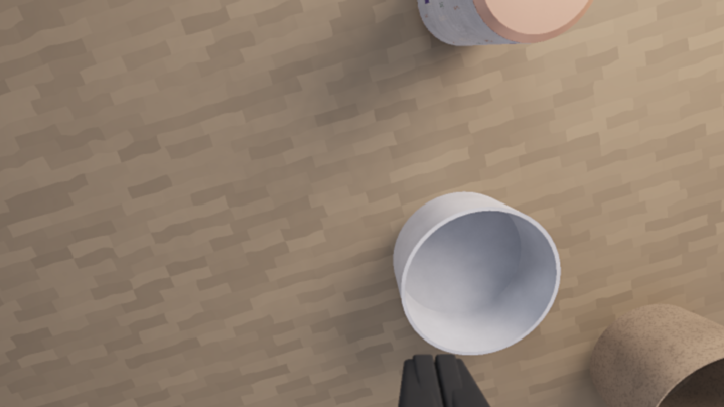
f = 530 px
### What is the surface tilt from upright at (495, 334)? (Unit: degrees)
4°.

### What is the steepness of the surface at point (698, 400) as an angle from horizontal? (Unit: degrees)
82°.

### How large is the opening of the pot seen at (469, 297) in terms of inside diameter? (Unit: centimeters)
11 cm.

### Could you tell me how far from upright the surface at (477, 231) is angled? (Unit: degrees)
90°.

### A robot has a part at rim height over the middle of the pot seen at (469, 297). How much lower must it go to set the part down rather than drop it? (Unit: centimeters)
5 cm.

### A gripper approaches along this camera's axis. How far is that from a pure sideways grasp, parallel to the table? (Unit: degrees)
73°.

